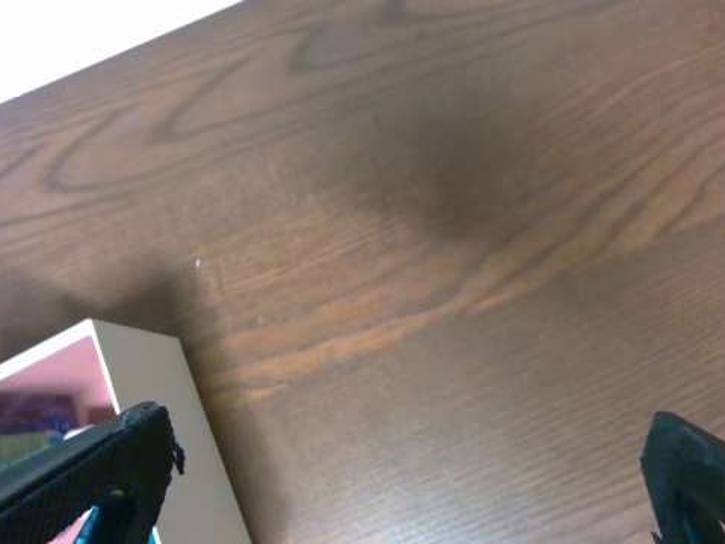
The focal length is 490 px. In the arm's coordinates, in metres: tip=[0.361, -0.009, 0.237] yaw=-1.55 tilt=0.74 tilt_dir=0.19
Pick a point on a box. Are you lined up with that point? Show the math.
Box: pixel (112, 364)
Where the gripper would land if it went straight down: (458, 430)
Gap right in the image ≈ -0.193 m
Gap up in the image ≈ 0.034 m
Image right, in the arm's axes = (cos(yaw), sin(yaw)) = (cos(-1.55), sin(-1.55)) = (0.021, -1.000)
Image up, in the arm's axes = (-sin(yaw), cos(yaw)) = (1.000, 0.021)
Move = gap right × image right + gap up × image up = -0.193 × (0.021, -1.000) + 0.034 × (1.000, 0.021) = (0.030, 0.194) m
Goal = tip + move = (0.361, -0.009) + (0.030, 0.194) = (0.391, 0.185) m
Length of the move = √(0.030² + 0.194²) = 0.196 m
Lined up (within 0.02 m)? 0.196 ≥ 0.02, so no
